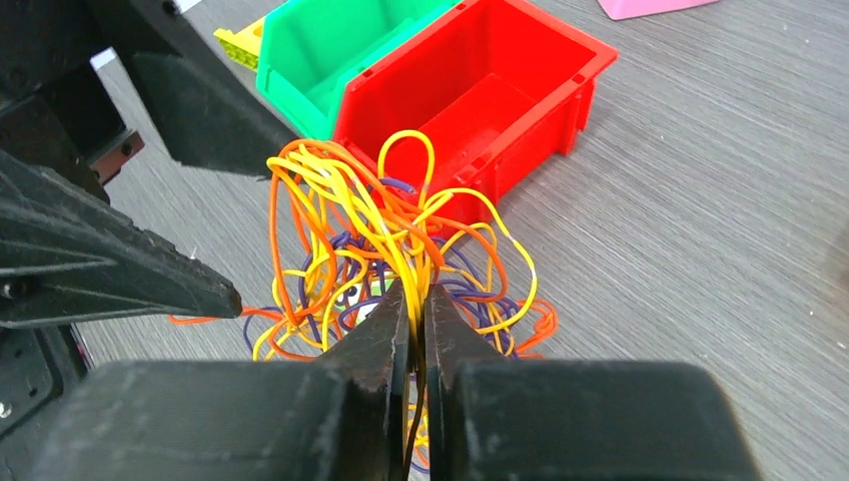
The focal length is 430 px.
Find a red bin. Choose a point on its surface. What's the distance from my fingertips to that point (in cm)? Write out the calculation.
Where the fingertips would meet: pixel (418, 291), depth ~ 14.9 cm
Red bin: pixel (485, 84), depth ~ 38.4 cm
Ahead = object depth - fingertip depth = 38.4 - 14.9 = 23.5 cm
Right of the fingertips ~ 5.5 cm
Down from the fingertips ~ -15.7 cm
Straight-line distance = sqrt(ahead**2 + right**2 + down**2) = sqrt(23.5**2 + 5.5**2 + (-15.7)**2) = 28.8 cm
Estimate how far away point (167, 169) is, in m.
0.407
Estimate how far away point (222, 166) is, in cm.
19.1
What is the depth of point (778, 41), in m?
0.355
